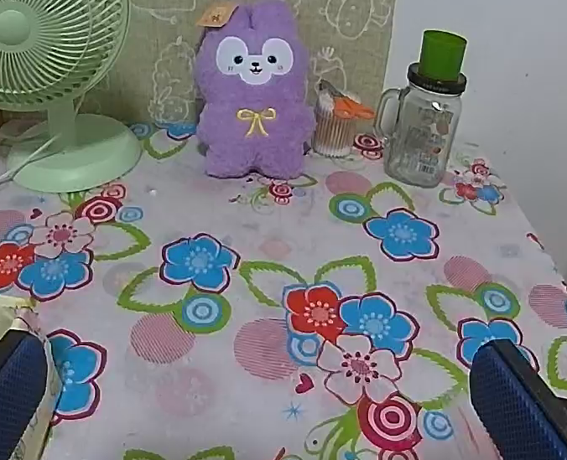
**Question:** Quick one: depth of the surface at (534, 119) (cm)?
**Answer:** approx. 75.0 cm

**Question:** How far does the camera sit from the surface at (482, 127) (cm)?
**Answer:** approx. 75.5 cm

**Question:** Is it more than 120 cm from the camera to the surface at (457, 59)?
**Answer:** no

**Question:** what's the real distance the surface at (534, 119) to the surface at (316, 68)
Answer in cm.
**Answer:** approx. 37.0 cm

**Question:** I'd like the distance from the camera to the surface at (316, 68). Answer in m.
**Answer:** approx. 0.684 m

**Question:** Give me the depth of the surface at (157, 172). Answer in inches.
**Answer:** approx. 24.0 in

